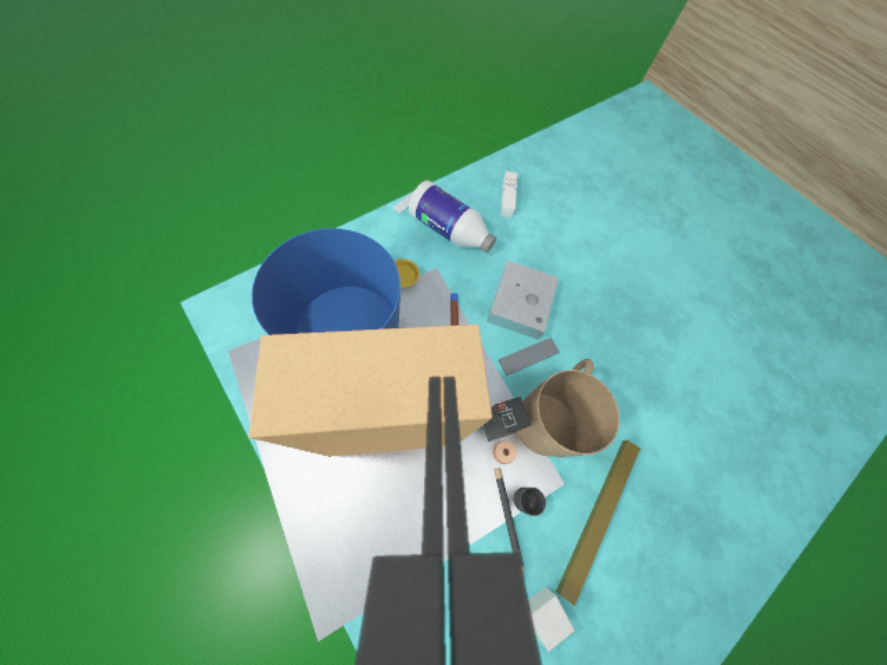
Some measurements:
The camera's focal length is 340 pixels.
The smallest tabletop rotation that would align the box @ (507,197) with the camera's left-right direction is 83 degrees.
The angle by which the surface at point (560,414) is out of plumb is 89 degrees.
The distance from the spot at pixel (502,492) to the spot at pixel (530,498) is 3.9 cm.
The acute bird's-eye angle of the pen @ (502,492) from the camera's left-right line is 79 degrees.
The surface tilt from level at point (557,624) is 0 degrees.
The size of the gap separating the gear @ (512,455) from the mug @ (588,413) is 1.5 cm.
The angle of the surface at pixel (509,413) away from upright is 89 degrees.
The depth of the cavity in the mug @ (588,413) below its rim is 10.6 cm.
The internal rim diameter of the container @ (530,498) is 2.9 cm.
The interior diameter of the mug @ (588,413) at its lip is 9.2 cm.
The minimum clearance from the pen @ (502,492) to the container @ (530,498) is 0.7 cm.
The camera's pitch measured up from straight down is 23 degrees.
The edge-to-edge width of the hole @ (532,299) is 2.2 cm.
